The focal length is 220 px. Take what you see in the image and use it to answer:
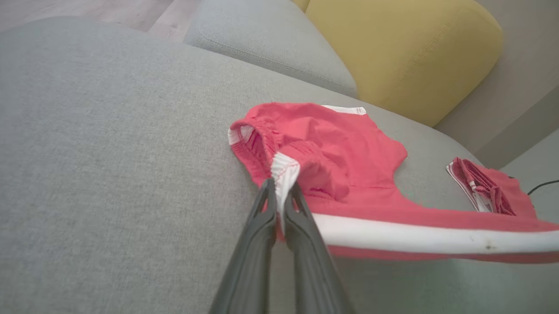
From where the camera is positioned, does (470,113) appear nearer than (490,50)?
No

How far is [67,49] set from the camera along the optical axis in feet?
0.893

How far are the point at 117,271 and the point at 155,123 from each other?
0.482 ft

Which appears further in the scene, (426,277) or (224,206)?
(426,277)

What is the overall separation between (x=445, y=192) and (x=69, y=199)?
489 millimetres

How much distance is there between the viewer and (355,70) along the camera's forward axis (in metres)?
0.840

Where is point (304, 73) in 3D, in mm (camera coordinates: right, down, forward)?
(75, -248, 647)

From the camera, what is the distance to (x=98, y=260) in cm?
14.2

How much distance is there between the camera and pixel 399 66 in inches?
26.12

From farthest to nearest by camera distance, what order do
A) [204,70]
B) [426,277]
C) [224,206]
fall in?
[204,70]
[426,277]
[224,206]

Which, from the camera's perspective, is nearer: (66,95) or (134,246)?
(134,246)

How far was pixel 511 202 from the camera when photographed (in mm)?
338

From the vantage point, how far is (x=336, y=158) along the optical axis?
27.5 centimetres

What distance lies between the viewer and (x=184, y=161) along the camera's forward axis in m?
0.212

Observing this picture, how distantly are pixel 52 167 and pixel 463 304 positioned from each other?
0.448 metres

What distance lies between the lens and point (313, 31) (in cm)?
94.4

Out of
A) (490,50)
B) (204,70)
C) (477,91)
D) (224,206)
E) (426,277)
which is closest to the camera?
(224,206)

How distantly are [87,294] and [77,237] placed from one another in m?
0.041

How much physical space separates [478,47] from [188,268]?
87.0cm

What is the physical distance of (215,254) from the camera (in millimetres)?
172

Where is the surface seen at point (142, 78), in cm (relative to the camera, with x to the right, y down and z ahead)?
(-17.5, -10.1, 27.6)

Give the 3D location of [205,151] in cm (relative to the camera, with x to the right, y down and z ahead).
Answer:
(-7.8, -0.5, 22.9)

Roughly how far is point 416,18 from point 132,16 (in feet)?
4.703
